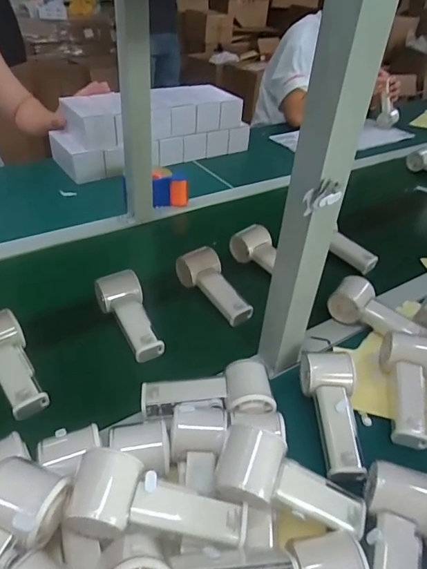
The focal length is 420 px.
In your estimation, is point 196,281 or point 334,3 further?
point 196,281

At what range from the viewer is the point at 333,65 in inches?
13.11

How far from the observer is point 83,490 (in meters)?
0.345

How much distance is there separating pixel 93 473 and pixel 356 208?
1.227m

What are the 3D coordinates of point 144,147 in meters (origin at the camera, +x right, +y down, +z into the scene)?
(-0.127, -0.251, 0.762)

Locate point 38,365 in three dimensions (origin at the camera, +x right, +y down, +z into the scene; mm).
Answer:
(-312, 145, 742)

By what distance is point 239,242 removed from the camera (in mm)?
741

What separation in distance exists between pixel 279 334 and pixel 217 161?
30.24 inches

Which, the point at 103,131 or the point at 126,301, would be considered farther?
the point at 103,131

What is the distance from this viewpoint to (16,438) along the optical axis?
0.403 m

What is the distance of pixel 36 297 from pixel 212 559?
0.648 meters

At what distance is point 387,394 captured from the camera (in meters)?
0.537

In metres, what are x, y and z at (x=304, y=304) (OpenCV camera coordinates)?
(0.108, 0.023, 0.495)

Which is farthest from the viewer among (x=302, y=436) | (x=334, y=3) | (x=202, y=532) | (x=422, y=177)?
(x=422, y=177)

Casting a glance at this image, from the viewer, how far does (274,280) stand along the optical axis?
49.6 cm

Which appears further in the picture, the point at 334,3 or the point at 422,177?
the point at 422,177

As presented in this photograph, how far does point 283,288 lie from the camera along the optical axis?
1.588ft

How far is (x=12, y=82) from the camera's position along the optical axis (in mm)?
1162

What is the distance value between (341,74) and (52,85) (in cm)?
248.5

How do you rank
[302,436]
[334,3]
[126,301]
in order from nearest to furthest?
[334,3]
[302,436]
[126,301]

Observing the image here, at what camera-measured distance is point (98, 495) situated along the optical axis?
338mm

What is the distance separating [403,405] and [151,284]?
0.558 m

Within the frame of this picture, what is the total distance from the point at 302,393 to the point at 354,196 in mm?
973
